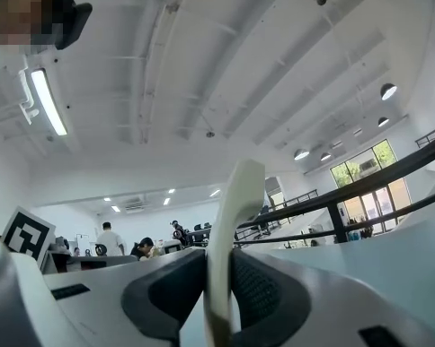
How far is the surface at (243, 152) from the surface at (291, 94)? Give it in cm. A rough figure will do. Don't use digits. Two hundred forty-eight centimetres.
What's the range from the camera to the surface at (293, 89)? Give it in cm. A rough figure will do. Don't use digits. Three hundred fourteen centimetres.
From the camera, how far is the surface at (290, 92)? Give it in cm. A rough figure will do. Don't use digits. Three hundred twenty-four centimetres.
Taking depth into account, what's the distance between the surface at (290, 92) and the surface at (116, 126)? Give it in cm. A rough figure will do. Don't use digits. Four hundred fifty-eight centimetres.
